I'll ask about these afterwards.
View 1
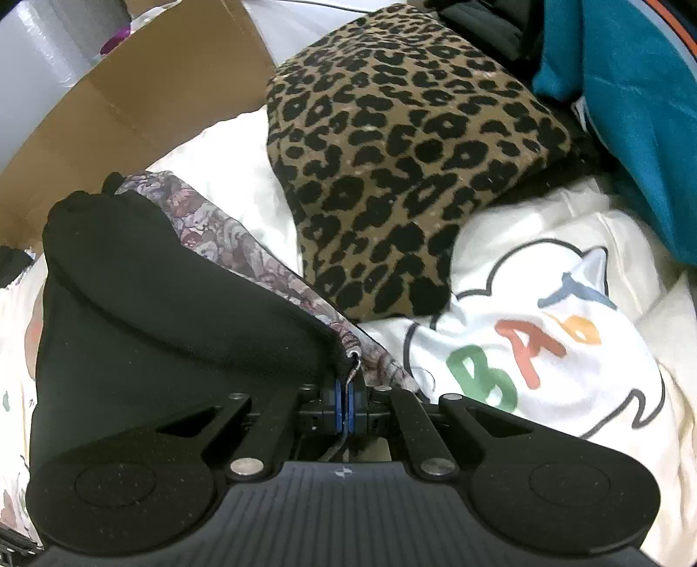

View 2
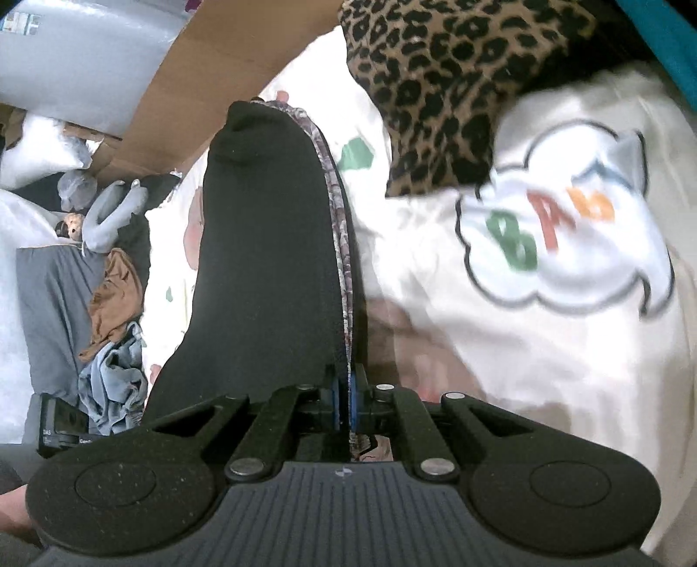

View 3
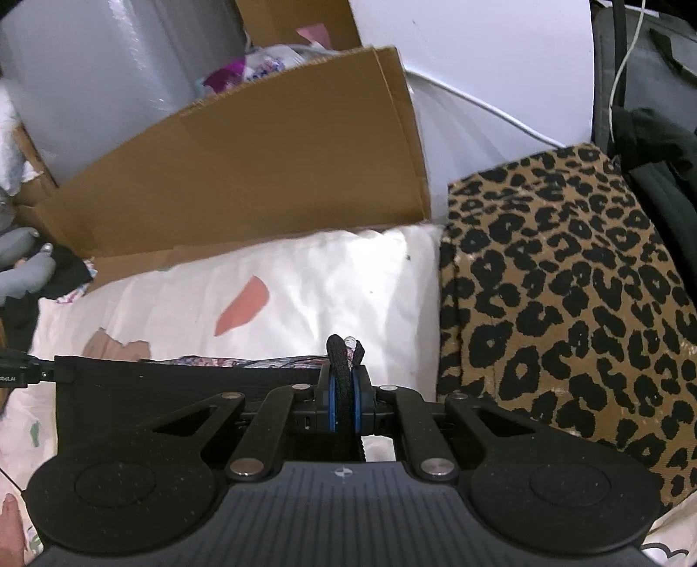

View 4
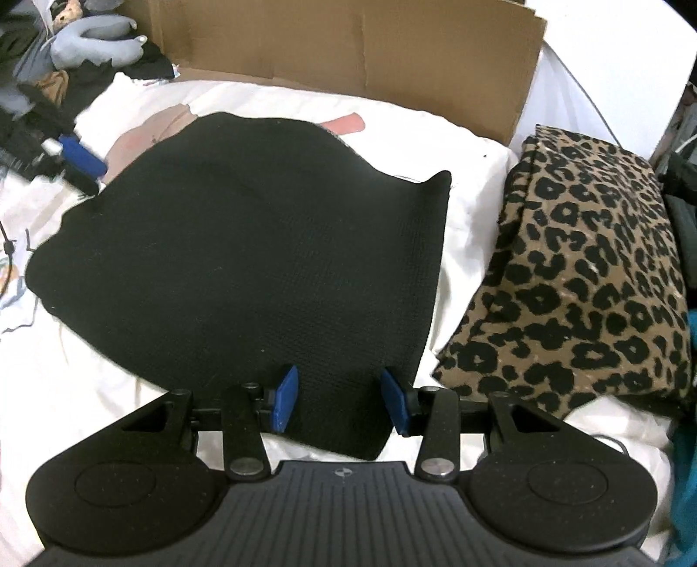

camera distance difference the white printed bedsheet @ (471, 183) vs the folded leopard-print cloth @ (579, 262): 0.131m
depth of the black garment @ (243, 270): 0.210m
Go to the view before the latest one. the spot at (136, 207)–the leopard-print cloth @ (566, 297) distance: 0.604m
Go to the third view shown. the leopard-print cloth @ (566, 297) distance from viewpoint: 0.155m
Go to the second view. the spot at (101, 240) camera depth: 0.768m
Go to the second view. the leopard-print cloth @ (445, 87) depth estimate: 0.195m
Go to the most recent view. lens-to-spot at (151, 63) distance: 0.524m
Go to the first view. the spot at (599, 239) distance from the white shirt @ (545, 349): 0.093m
